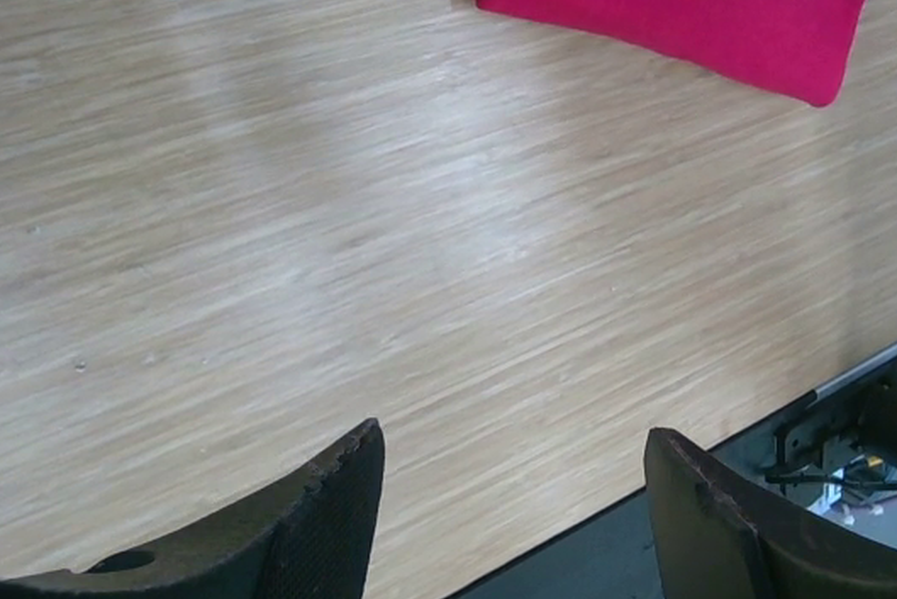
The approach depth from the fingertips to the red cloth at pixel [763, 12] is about 24cm.
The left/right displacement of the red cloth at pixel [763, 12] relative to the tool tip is 11cm right.
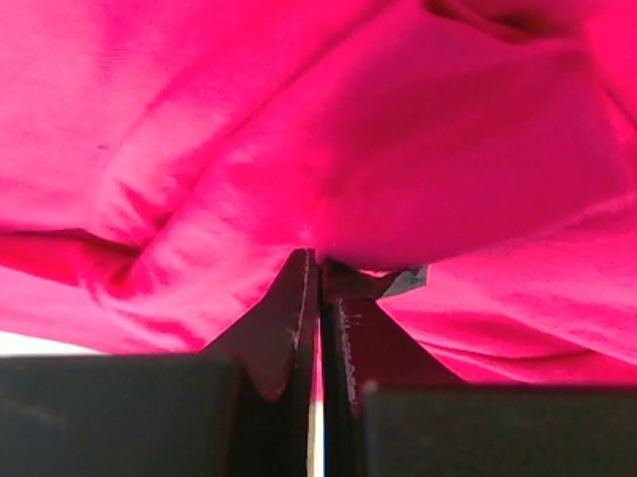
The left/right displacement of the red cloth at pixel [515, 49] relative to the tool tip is 3cm right.
